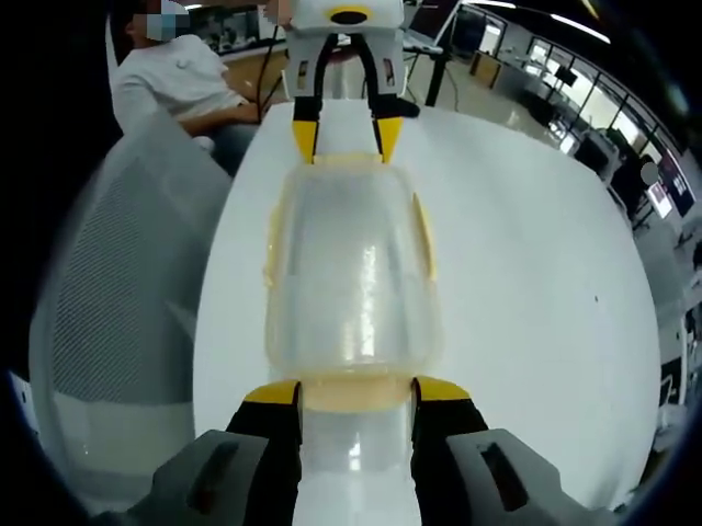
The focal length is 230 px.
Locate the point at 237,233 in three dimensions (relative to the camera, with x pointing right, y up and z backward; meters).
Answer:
(-0.139, 0.043, -0.249)

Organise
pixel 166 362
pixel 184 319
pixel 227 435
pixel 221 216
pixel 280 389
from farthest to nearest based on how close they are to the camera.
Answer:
pixel 221 216 > pixel 184 319 > pixel 166 362 > pixel 280 389 > pixel 227 435

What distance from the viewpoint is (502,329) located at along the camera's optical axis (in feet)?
0.705

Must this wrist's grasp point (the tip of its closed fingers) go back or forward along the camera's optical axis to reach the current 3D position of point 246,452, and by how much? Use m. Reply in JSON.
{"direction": "back", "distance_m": 0.081}

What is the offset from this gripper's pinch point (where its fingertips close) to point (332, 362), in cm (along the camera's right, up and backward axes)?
(-2.7, -1.1, -3.1)

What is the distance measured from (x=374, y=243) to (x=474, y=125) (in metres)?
0.476

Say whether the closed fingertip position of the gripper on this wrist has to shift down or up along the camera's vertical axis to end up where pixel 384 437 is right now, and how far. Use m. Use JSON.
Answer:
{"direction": "down", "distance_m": 0.093}

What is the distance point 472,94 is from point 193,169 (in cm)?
382.9

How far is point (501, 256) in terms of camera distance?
0.256 meters

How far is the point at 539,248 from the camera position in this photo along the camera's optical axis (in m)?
0.270

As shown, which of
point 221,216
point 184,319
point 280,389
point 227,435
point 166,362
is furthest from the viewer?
point 221,216

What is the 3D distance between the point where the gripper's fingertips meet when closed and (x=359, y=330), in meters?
0.046

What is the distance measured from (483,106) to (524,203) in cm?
317.6

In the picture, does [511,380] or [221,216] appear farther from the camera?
[221,216]

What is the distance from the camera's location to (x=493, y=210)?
0.292 meters

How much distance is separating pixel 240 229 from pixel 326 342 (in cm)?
17.6

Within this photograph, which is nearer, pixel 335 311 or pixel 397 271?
pixel 335 311

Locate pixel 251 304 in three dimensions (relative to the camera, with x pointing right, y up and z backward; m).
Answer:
(-0.102, -0.034, -0.214)

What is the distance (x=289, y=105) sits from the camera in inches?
15.88

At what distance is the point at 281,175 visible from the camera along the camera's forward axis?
0.294 m

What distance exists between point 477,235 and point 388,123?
18.1 centimetres

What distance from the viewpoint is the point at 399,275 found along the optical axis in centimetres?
19.7

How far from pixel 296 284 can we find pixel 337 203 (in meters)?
0.087

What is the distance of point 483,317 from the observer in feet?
0.722

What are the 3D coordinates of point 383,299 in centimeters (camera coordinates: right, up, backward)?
(2.3, -2.4, -18.5)

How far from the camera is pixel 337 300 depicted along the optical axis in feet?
0.591
